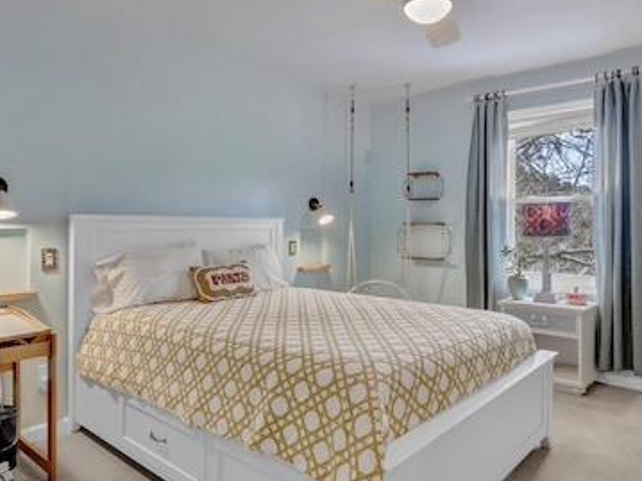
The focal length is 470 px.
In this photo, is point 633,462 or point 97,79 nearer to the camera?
point 633,462

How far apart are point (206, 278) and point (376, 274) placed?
247 centimetres

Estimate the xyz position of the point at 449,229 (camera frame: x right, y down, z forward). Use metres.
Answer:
(1.27, -0.11, 4.57)

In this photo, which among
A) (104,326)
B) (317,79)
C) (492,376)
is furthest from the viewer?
(317,79)

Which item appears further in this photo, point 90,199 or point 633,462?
point 90,199

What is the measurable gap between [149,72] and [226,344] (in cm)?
221

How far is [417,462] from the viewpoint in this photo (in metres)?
1.61

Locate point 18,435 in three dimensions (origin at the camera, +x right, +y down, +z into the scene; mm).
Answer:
(-1639, 1060, 2670)

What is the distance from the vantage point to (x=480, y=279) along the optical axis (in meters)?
4.21

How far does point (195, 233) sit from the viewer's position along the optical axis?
351cm

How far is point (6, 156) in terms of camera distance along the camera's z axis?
2694 millimetres

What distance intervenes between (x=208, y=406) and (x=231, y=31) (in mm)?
2489

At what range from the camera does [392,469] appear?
1485mm

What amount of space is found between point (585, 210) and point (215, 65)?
129 inches

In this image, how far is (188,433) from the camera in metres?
2.15

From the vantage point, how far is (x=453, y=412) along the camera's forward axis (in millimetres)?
1885

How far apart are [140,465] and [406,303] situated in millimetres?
1718

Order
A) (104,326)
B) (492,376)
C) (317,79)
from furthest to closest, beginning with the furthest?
(317,79) > (104,326) > (492,376)

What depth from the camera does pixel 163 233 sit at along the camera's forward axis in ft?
10.9

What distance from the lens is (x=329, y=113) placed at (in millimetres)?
4707

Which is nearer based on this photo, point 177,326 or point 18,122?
point 177,326

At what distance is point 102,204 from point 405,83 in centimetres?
283

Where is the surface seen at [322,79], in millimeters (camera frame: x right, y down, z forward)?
(26, -1485, 4334)
